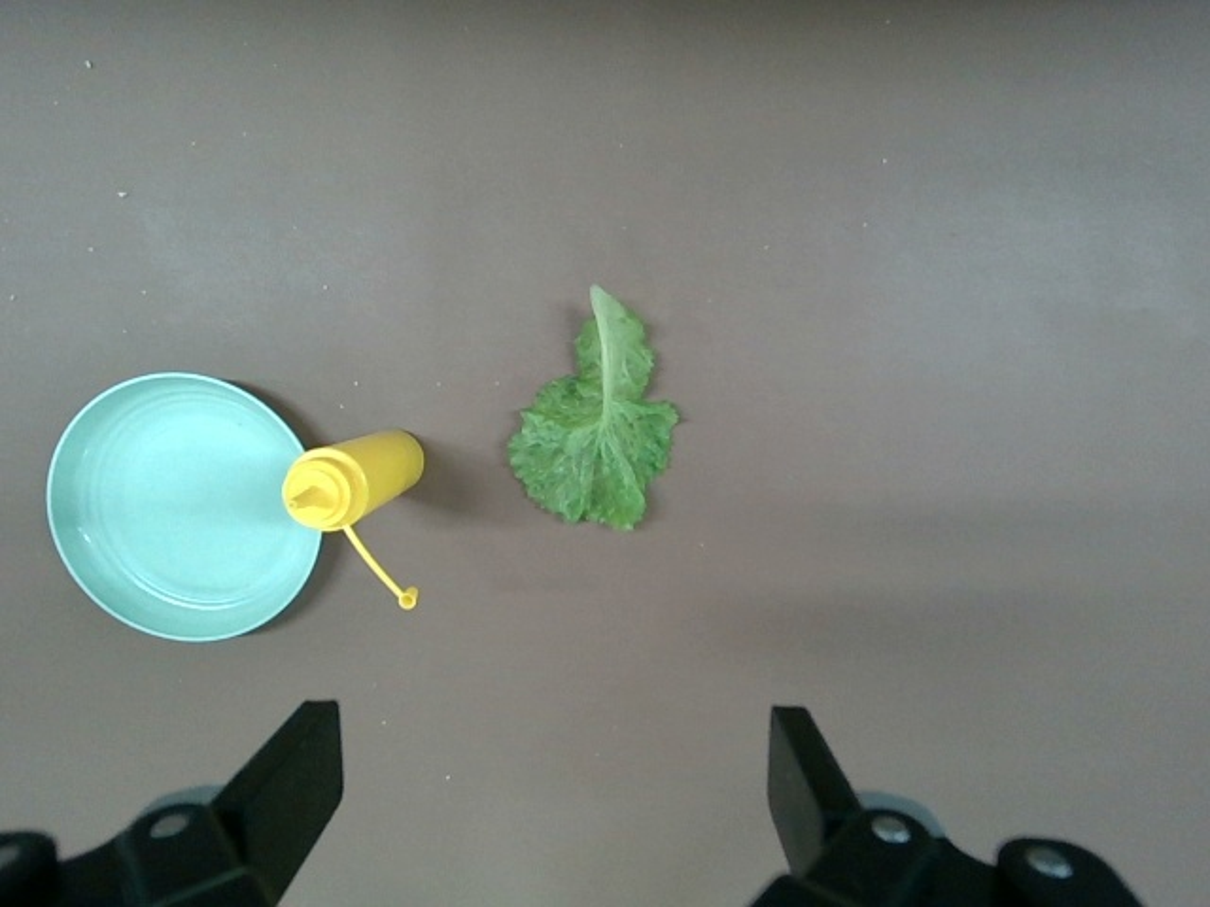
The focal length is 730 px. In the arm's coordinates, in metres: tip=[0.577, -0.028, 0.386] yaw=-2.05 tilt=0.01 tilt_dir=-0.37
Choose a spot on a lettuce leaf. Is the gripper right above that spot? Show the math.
Lettuce leaf: pixel (590, 448)
Where the gripper would land: (590, 483)
Error right in the image ≈ 0.000 m
Error up in the image ≈ 0.026 m
Image right, in the arm's axes = (cos(yaw), sin(yaw)) = (cos(-2.05), sin(-2.05)) = (-0.461, -0.887)
Image up, in the arm's axes = (-sin(yaw), cos(yaw)) = (0.887, -0.461)
Move = error right × image right + error up × image up = 0.000 × (-0.461, -0.887) + 0.026 × (0.887, -0.461) = (0.023, -0.012) m
Target = tip + move = (0.577, -0.028) + (0.023, -0.012) = (0.600, -0.040) m
Length of the move = √(0.023² + (-0.012)²) = 0.026 m
Lined up (within 0.02 m)? 0.026 ≥ 0.02, so no
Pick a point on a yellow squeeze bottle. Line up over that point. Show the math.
Yellow squeeze bottle: pixel (346, 480)
Where the gripper would land: (590, 483)
Error right in the image ≈ -0.130 m
Error up in the image ≈ 0.023 m
Image right, in the arm's axes = (cos(yaw), sin(yaw)) = (cos(-2.05), sin(-2.05)) = (-0.461, -0.887)
Image up, in the arm's axes = (-sin(yaw), cos(yaw)) = (0.887, -0.461)
Move = error right × image right + error up × image up = -0.130 × (-0.461, -0.887) + 0.023 × (0.887, -0.461) = (0.080, 0.105) m
Target = tip + move = (0.577, -0.028) + (0.080, 0.105) = (0.657, 0.077) m
Length of the move = √(0.080² + 0.105²) = 0.132 m
Lined up before the move (within 0.02 m)? 0.132 ≥ 0.02, so no
